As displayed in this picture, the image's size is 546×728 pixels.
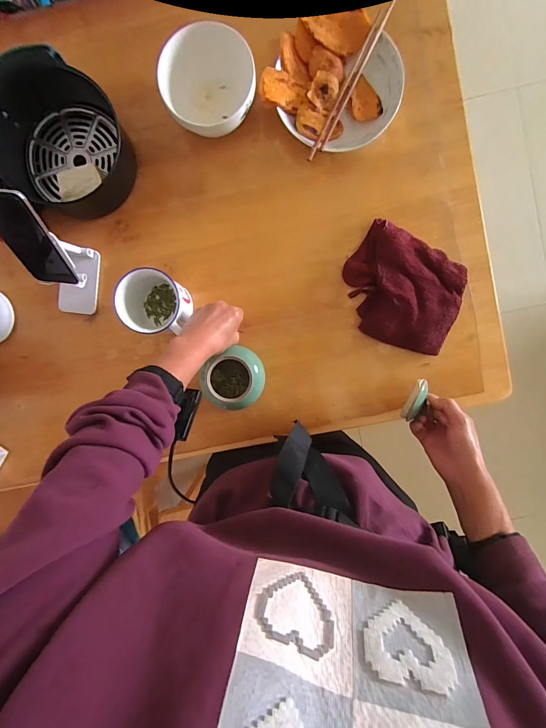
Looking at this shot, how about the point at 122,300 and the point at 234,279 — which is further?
the point at 234,279

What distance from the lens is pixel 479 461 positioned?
1.391 ft

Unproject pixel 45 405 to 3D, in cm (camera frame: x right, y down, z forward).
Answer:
(-41.8, 7.6, 61.0)

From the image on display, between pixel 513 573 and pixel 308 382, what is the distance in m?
0.351

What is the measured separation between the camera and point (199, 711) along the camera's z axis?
0.154m

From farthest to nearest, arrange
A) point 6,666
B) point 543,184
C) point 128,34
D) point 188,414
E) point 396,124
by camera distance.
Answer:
point 543,184 → point 128,34 → point 396,124 → point 188,414 → point 6,666

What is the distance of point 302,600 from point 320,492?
137 mm

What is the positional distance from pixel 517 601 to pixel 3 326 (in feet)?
2.731

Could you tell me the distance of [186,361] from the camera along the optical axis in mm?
419

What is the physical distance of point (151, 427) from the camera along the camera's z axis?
0.349m

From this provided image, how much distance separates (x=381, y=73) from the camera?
20.82 inches

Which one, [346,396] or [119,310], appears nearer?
[119,310]

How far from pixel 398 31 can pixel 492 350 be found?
53.7 centimetres

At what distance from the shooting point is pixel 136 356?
0.590 meters

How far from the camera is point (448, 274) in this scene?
1.687ft

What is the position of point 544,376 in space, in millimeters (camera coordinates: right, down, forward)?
(1167, 52, 1429)

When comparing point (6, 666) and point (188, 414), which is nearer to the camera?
point (6, 666)

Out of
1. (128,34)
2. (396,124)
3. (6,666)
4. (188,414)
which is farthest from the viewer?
(128,34)

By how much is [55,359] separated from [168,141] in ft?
1.424

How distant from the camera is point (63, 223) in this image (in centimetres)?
57.3

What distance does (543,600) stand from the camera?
321mm

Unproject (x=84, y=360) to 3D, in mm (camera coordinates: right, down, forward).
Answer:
(-340, -6, 598)

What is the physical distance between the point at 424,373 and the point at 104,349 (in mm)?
560
